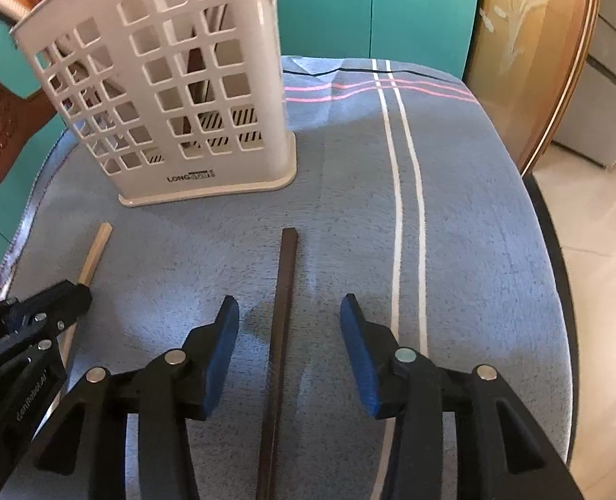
The vector from the surface at (x=338, y=305) to the light chopstick at (x=97, y=246) has a length of 15.6 cm.
The vector from the surface at (x=181, y=265) to the dark chopstick at (x=287, y=264) has a length of 6.0 cm.
The vector from the surface at (x=241, y=370) to the basket at (x=168, y=85) has a length of 14.2 cm.
The vector from the surface at (x=446, y=33) to the surface at (x=241, y=254) has a length of 121.1 cm.
The vector from the surface at (x=220, y=352) to the surface at (x=146, y=272) has a length of 8.9 cm.
